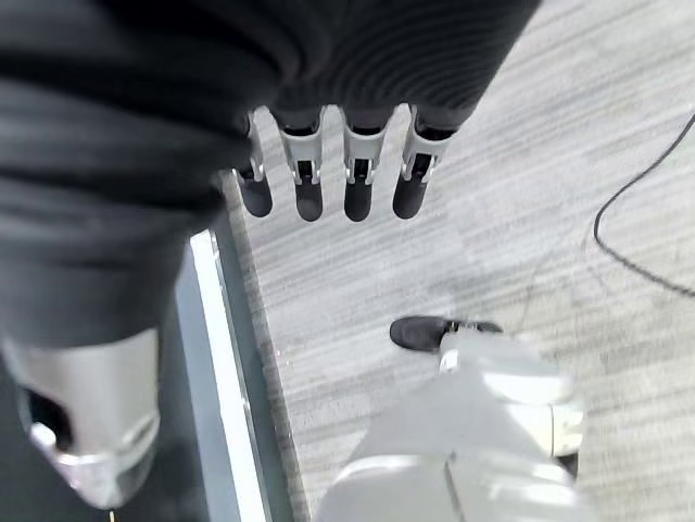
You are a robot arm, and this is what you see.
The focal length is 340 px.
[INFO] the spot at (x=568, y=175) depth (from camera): 58 cm
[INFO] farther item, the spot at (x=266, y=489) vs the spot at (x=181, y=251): The spot at (x=266, y=489)
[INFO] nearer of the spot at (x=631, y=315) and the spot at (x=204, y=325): The spot at (x=631, y=315)
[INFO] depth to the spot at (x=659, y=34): 56 cm
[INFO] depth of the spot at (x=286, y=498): 62 cm
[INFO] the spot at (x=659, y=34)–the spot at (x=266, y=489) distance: 103 cm
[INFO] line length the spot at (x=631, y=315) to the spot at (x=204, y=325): 73 cm
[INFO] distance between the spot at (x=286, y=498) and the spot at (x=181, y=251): 69 cm
